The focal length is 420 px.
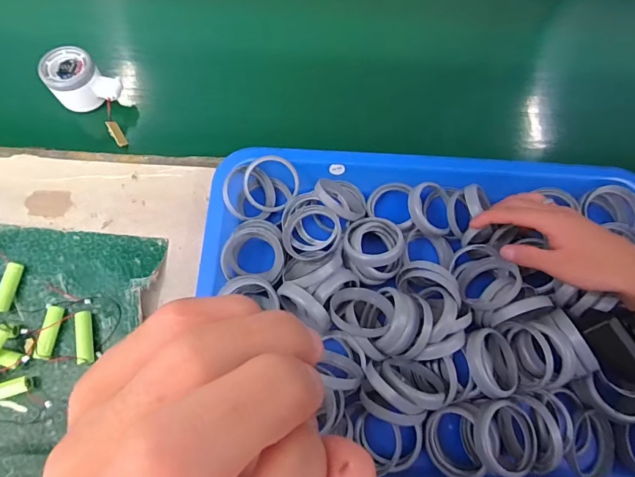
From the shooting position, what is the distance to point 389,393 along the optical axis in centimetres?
34.1

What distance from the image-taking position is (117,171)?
0.476 m

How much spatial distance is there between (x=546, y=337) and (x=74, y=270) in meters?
0.460

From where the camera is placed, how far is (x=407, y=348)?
36.6cm

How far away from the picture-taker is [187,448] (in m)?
0.069

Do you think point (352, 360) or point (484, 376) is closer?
point (484, 376)

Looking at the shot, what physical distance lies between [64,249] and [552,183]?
0.528 m

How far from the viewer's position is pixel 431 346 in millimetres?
367

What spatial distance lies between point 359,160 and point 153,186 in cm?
23.3

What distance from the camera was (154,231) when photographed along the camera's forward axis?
1.476 feet

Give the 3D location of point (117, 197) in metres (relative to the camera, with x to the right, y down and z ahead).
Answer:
(-0.224, -0.046, 0.464)

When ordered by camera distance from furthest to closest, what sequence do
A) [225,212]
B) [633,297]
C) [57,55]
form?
[57,55]
[225,212]
[633,297]

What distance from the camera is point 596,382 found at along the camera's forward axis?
1.231ft

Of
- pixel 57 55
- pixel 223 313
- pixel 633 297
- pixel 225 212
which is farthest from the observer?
pixel 57 55

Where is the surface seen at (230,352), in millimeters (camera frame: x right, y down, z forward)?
(-19, 24, 90)

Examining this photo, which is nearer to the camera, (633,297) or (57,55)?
(633,297)

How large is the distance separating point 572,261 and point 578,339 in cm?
6.5

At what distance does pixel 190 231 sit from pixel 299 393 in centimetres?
39.4

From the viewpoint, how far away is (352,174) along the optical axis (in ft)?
1.477

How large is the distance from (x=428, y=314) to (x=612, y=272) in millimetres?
154

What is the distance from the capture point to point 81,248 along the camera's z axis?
443 mm

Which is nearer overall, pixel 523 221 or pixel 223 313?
pixel 223 313

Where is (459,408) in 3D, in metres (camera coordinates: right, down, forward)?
(0.123, 0.147, 0.366)
